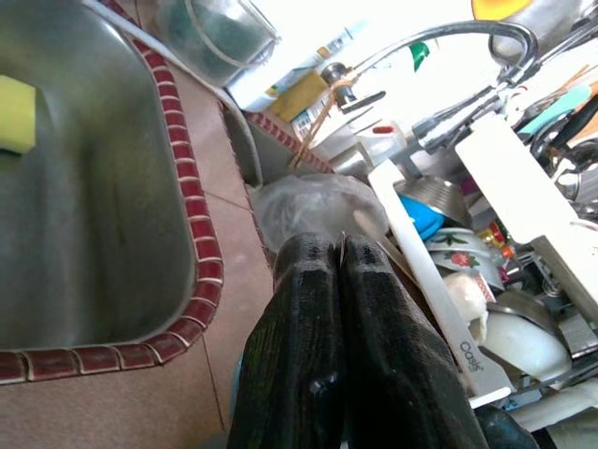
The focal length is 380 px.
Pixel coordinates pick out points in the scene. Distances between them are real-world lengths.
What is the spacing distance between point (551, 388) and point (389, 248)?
1.138ft

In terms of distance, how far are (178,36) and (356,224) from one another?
1.413 feet

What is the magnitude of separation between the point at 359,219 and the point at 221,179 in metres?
0.378

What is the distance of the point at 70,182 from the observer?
380 millimetres

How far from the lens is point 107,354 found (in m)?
0.182

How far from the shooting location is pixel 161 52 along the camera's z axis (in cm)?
37.4

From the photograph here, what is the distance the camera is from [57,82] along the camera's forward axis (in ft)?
1.227

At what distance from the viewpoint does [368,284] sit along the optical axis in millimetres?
70

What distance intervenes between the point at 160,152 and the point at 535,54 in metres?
0.471

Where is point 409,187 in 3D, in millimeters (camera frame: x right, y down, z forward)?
(238, -79, 815)

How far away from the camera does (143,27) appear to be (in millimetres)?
375

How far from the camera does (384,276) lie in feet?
0.239

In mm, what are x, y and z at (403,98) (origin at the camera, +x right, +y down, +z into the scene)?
(205, -250, 744)

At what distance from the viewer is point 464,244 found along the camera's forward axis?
0.757 m

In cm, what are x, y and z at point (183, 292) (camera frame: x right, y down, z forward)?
(-8.3, 4.9, 26.7)

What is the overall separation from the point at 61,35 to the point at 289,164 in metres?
0.378

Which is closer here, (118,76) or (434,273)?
(118,76)

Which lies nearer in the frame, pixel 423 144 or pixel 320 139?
pixel 423 144

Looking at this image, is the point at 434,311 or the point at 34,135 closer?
the point at 34,135

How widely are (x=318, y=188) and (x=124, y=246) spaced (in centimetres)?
40.3

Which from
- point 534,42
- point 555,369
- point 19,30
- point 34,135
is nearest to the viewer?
point 19,30

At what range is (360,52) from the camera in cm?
60.2

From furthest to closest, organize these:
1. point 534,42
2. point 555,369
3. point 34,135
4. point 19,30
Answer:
point 555,369, point 534,42, point 34,135, point 19,30
